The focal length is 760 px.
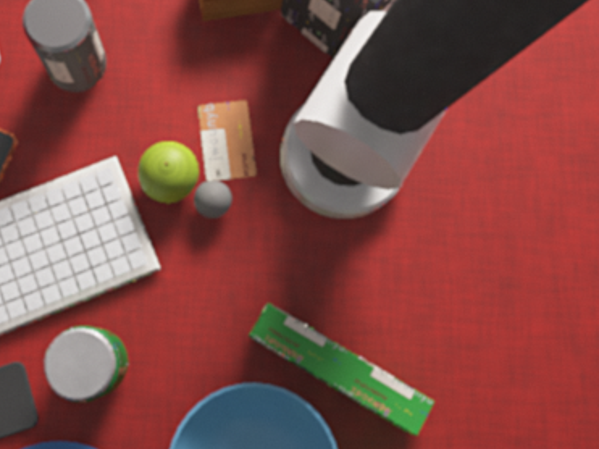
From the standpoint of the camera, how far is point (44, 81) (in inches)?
31.93

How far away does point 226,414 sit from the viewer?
763mm

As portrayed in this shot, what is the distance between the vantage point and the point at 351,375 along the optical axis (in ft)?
2.472

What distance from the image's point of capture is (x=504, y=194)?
848 millimetres

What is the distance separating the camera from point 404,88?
50.5 centimetres

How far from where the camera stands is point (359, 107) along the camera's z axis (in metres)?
0.583

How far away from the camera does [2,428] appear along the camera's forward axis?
0.741 metres
